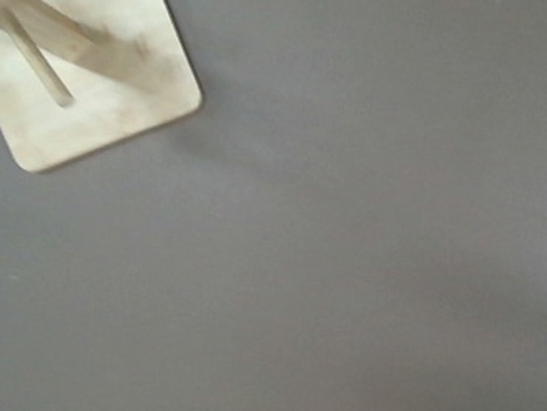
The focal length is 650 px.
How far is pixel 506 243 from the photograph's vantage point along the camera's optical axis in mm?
539

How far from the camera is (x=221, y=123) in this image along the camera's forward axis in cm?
56.4

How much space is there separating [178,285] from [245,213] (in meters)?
0.084

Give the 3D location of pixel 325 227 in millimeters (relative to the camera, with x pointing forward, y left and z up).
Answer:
(556, -45, -19)

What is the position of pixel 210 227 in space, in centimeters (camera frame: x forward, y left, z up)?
(56.7, 5.2, -1.9)

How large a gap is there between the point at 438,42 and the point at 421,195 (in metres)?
0.129

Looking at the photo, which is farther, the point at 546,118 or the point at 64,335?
the point at 64,335

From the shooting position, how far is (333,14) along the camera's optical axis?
1.814 feet

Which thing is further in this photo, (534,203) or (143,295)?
(143,295)

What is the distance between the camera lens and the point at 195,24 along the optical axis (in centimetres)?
56.5

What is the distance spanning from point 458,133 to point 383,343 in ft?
0.633

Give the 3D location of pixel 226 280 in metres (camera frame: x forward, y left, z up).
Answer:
(0.566, 0.039, -0.065)

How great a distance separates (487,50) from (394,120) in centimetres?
9.9

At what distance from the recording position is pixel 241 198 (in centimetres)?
56.4

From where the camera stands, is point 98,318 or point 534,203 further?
point 98,318

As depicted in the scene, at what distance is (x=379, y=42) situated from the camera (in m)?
0.549

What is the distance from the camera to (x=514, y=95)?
53.7cm

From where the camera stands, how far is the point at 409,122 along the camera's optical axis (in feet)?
1.795

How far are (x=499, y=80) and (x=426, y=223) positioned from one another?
5.38 inches

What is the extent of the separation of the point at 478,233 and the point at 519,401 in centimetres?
15.7

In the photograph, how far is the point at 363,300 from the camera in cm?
55.4
